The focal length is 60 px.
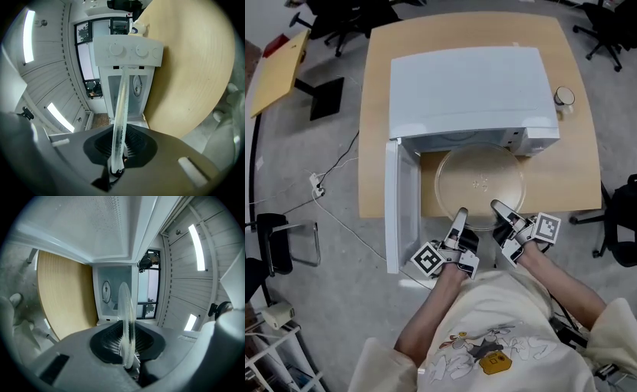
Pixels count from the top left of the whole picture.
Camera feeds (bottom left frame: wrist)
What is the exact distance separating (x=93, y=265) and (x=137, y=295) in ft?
0.912

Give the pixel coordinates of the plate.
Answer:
(126, 315)

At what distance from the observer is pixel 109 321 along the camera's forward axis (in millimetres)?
327

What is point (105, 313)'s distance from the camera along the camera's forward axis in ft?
1.116

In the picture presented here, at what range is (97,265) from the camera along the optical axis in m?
0.264

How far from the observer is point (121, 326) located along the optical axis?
0.098 metres

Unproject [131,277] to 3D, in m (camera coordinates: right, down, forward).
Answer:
(0.040, -0.078, 0.280)

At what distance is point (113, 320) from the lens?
1.071 ft

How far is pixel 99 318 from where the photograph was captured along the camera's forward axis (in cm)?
32.5

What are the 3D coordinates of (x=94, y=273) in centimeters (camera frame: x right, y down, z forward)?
(-15.4, -10.1, 27.1)

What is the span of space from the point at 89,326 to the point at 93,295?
0.177 m

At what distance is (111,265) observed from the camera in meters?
0.267

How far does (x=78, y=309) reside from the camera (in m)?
0.196
